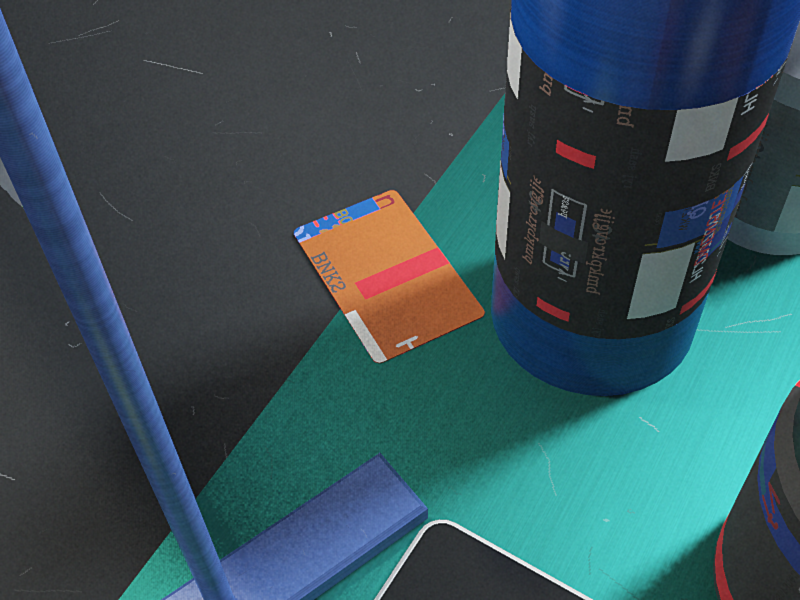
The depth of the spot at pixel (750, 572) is 33.5 centimetres.
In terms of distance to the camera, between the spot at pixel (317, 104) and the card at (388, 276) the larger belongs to the spot at pixel (317, 104).
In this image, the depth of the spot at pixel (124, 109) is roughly 54.4 centimetres.
